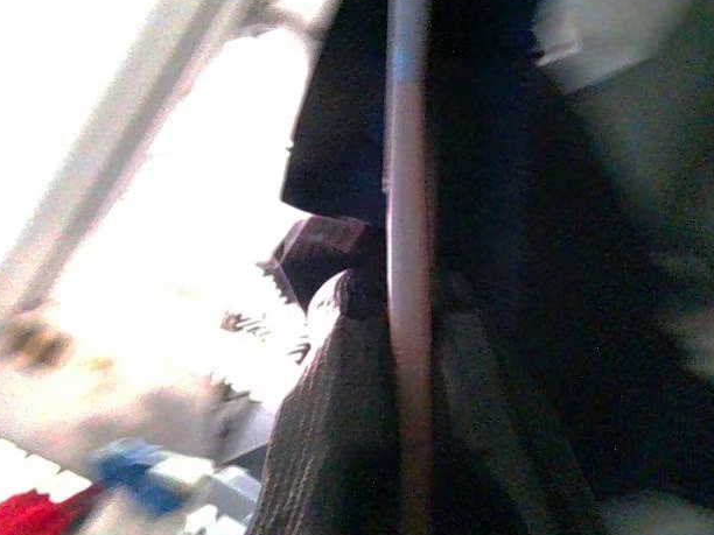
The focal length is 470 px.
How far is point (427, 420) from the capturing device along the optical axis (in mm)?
65

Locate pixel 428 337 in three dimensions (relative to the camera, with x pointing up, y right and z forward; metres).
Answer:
(-0.010, 0.011, 0.071)

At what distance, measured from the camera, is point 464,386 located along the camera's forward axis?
6.3 centimetres

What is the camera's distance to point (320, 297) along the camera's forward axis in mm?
79

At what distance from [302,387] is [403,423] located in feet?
0.048

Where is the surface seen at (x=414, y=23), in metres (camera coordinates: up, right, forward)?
(0.044, 0.010, 0.084)

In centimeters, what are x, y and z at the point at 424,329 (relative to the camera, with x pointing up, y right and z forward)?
(-0.9, 1.0, 7.1)

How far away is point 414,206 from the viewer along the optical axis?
3.10 inches

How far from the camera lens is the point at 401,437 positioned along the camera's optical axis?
64 millimetres

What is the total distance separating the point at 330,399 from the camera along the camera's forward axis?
6.1 cm

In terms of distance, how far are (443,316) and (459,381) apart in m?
0.011

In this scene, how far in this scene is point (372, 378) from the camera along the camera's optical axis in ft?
0.211

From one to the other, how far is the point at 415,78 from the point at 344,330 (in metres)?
0.046

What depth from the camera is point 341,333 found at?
0.226 feet

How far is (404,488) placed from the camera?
0.206 ft
